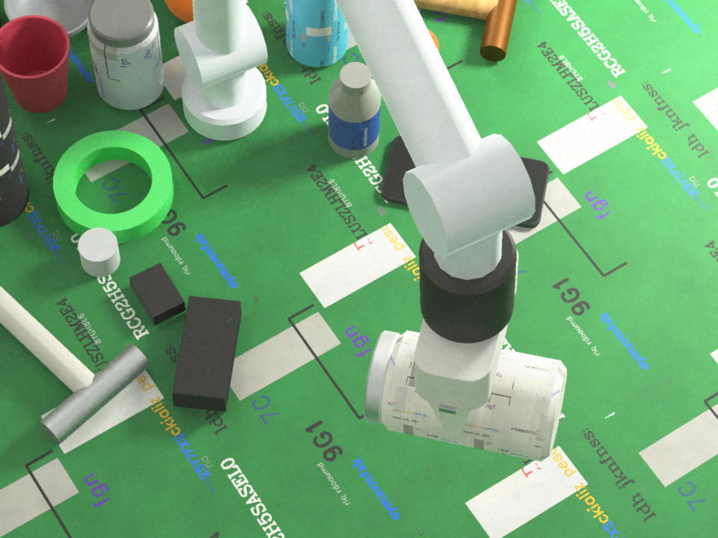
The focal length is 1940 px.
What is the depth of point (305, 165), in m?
1.902
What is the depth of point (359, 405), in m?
1.777
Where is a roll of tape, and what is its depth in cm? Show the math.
Location: (109, 151)
Edge pixels: (55, 199), (171, 174)
Apparent size = √((171 − 55)² + (199 − 174)²) = 119 px
Actual size ≈ 11.3 cm
Distance = focal length × actual size / apparent size = 1940 × 11.3 / 119 = 184.2 cm
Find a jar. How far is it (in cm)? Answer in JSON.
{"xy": [490, 426], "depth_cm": 152.0}
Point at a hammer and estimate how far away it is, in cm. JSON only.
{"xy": [70, 370], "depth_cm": 176.0}
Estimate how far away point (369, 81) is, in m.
1.822
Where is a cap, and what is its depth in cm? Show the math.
Location: (99, 252)
Edge pixels: (94, 228), (103, 275)
Apparent size = √((103 − 94)² + (275 − 228)²) = 48 px
Actual size ≈ 4.6 cm
Distance = focal length × actual size / apparent size = 1940 × 4.6 / 48 = 185.9 cm
